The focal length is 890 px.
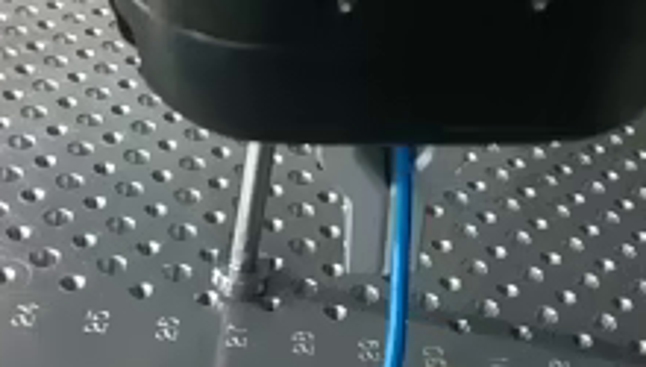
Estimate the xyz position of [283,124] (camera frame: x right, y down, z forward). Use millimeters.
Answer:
(-4, -6, 92)

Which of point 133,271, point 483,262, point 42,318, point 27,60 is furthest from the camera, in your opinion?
point 27,60

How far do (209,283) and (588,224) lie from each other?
0.151 metres

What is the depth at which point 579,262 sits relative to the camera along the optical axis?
0.317 meters

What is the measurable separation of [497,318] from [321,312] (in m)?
0.058

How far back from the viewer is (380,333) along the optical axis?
27.0 centimetres

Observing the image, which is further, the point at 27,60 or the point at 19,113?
the point at 27,60

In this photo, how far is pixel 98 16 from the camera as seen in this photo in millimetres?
410

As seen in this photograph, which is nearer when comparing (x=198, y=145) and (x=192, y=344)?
(x=192, y=344)

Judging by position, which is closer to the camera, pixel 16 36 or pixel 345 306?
pixel 345 306

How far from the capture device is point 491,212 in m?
0.333

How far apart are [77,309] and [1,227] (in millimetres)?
44

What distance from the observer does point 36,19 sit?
15.40 inches

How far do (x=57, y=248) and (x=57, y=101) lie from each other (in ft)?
0.284

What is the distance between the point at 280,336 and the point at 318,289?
0.026 metres

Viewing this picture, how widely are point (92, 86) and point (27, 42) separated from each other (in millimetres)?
42

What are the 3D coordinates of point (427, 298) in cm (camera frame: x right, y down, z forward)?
(3.4, 3.7, 29.0)

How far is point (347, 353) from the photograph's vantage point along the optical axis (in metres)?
0.260

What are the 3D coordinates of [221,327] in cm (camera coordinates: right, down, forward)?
(-3.0, 4.2, 26.0)

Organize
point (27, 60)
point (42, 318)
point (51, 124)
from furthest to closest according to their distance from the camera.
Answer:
point (27, 60), point (51, 124), point (42, 318)

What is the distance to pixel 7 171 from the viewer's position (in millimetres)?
303

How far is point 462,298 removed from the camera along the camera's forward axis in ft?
0.951

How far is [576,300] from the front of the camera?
29.9 centimetres
